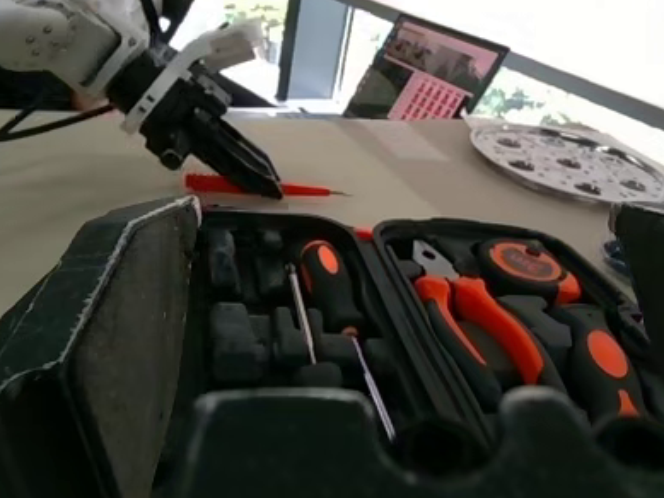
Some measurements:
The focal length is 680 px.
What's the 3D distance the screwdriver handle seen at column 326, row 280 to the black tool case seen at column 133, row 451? A string stretched from the screwdriver handle seen at column 326, row 280 to the black tool case seen at column 133, row 451 would measure 29.7 centimeters.
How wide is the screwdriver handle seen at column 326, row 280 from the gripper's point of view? Side to side, the width of the screwdriver handle seen at column 326, row 280 is about 2.4 centimeters.
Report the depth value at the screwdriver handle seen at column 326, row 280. The screwdriver handle seen at column 326, row 280 lies at roughly 36.6 centimeters from the camera.
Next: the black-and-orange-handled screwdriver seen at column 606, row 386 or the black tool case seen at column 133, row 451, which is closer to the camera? Between the black-and-orange-handled screwdriver seen at column 606, row 386 and the black tool case seen at column 133, row 451, the one that comes first in depth is the black tool case.
